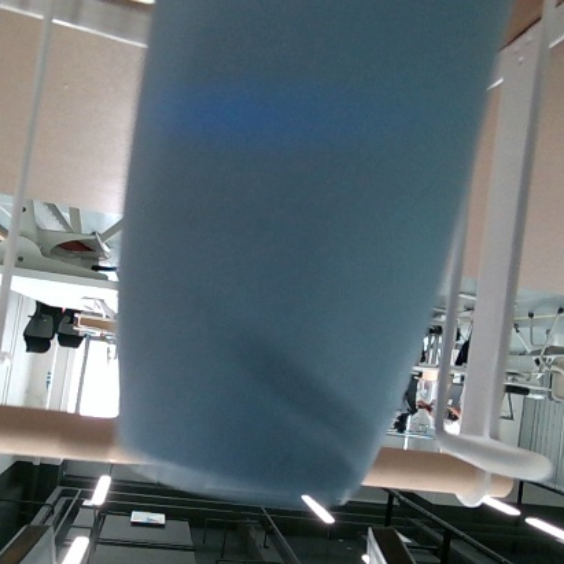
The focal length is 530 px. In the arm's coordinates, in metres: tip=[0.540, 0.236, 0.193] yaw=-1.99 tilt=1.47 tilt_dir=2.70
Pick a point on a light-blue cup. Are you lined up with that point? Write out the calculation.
Light-blue cup: pixel (305, 140)
Where the gripper would land, going straight down: above the image
Gap right in the image: about 0.009 m
Gap up in the image: about 0.056 m (as if seen from straight overhead; perspective puts the point's pixel below the landing spot)
Image right, in the arm's axes = (cos(yaw), sin(yaw)) = (cos(-1.99), sin(-1.99)) = (-0.407, -0.913)
Image up, in the arm's axes = (-sin(yaw), cos(yaw)) = (0.913, -0.407)
Move = gap right * image right + gap up * image up = 0.009 * (-0.407, -0.913) + 0.056 * (0.913, -0.407) = (0.047, -0.031) m
New position = tip + move = (0.540, 0.236) + (0.047, -0.031) = (0.587, 0.205) m
Length of the move = sqrt(0.047^2 + (-0.031)^2) = 0.056 m
Lined up (within 0.02 m)? 0.056 >= 0.02, so no
